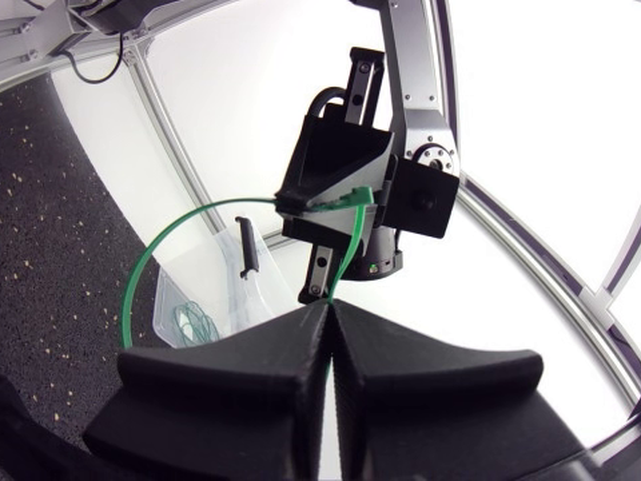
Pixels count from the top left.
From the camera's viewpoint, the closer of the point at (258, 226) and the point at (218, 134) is the point at (218, 134).
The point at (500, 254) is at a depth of 722 mm.
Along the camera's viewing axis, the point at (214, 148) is 746 mm out.
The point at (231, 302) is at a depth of 436 mm.
